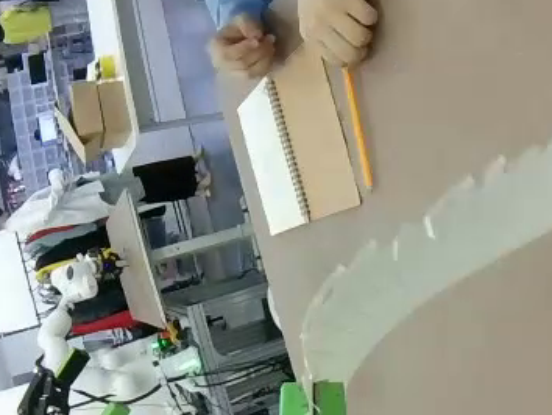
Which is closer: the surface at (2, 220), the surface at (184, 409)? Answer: the surface at (184, 409)
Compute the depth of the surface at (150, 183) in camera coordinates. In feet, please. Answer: 14 ft
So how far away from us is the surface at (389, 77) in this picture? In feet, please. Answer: 2 ft
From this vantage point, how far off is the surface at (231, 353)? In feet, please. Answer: 9 ft
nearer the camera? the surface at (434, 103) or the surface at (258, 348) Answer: the surface at (434, 103)
